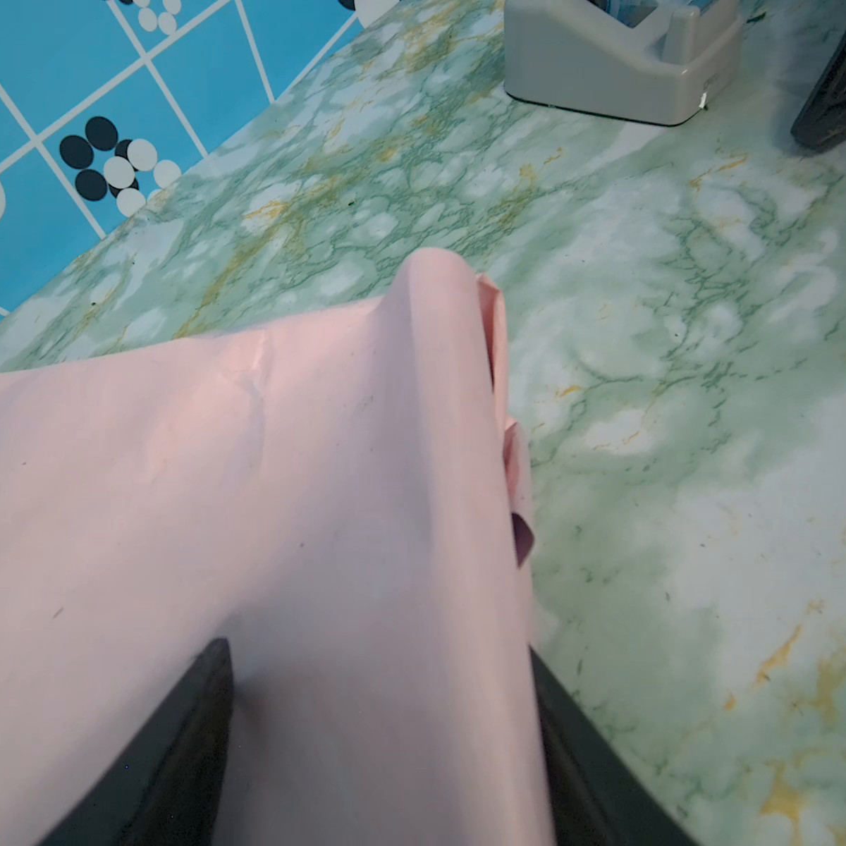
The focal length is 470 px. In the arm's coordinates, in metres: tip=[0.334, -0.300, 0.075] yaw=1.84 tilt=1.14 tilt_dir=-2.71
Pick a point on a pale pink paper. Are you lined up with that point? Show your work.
Pale pink paper: pixel (268, 486)
Spot straight below the gripper: (361, 666)
Gap right in the picture ≈ -0.021 m
Gap up in the picture ≈ 0.037 m
Picture right, in the arm's axes = (cos(yaw), sin(yaw)) = (cos(1.84), sin(1.84)) = (-0.266, 0.964)
Picture up, in the arm's axes = (-sin(yaw), cos(yaw)) = (-0.964, -0.266)
Move = gap right × picture right + gap up × picture up = -0.021 × (-0.266, 0.964) + 0.037 × (-0.964, -0.266) = (-0.030, -0.030) m
Goal = tip + move = (0.334, -0.300) + (-0.030, -0.030) = (0.304, -0.330) m
Length of the move = √((-0.030)² + (-0.030)²) = 0.042 m
Lined up (within 0.02 m)? 0.042 ≥ 0.02, so no
